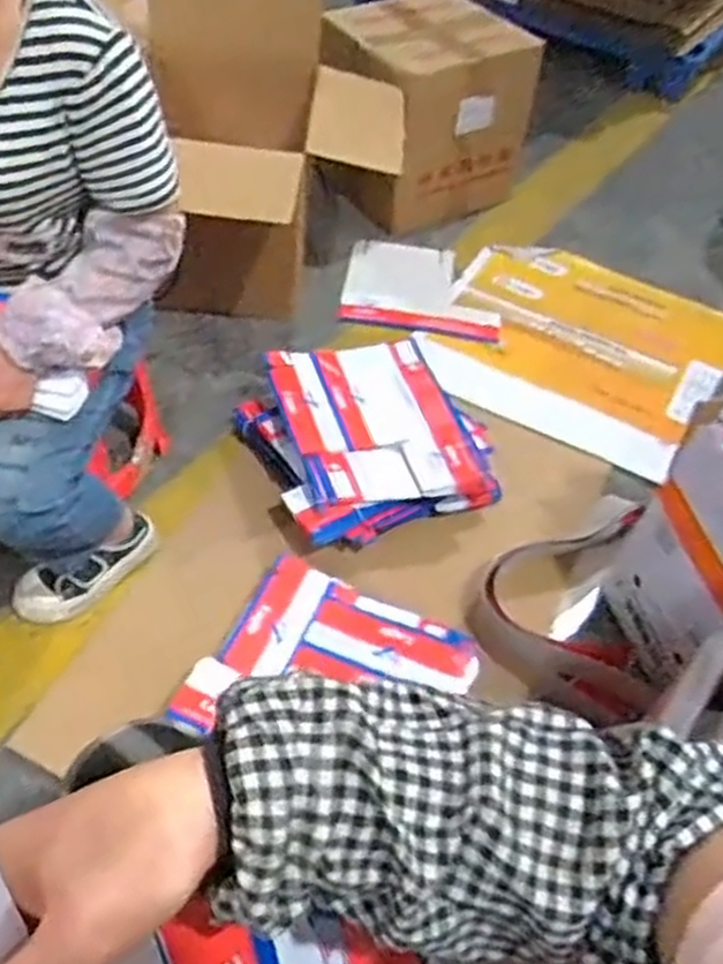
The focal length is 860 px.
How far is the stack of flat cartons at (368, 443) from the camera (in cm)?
150.9
